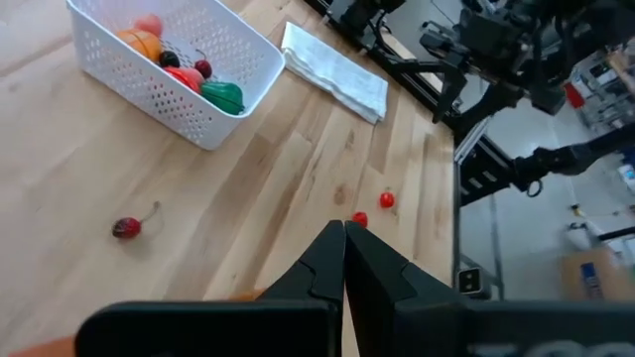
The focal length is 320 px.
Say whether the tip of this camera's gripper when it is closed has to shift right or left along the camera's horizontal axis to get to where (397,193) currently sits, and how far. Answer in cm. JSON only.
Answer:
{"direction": "right", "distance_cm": 12.5}

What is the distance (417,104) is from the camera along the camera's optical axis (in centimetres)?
75.8

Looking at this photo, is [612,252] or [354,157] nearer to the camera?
[354,157]

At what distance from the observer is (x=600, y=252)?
8.907 ft

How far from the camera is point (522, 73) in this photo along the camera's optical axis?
38.9 centimetres

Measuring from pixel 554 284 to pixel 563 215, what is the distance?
46.45 inches

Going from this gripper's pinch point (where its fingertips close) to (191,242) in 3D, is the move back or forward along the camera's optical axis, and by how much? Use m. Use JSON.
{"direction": "forward", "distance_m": 0.220}

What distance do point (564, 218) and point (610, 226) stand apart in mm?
762

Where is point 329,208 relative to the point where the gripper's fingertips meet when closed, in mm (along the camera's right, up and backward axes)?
(4, -20, -347)

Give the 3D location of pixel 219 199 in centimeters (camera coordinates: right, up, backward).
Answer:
(-11.4, -2.1, -36.8)

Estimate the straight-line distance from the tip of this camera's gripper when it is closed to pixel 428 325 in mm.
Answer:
63

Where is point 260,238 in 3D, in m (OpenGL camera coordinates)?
(-0.069, -0.067, -0.375)

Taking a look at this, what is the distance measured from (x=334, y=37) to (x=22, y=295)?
644 millimetres

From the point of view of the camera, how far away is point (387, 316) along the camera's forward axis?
0.206 feet

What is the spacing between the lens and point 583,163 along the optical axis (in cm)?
74.3

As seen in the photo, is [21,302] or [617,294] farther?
[617,294]

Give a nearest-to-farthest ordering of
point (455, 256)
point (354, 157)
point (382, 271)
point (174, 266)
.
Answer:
point (382, 271) → point (174, 266) → point (354, 157) → point (455, 256)

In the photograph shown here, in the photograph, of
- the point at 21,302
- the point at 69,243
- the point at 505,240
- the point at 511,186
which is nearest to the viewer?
the point at 21,302

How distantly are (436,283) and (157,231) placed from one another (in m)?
0.312

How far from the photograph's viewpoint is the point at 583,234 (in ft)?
11.707

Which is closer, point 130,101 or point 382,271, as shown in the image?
point 382,271

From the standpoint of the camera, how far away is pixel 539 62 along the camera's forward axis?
1.237ft

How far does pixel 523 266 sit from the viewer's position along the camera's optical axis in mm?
2536

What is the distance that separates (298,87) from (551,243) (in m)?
3.403

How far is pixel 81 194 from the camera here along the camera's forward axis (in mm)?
292

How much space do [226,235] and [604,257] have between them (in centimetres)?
345.4

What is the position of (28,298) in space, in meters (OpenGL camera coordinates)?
(-0.223, -0.090, -0.243)
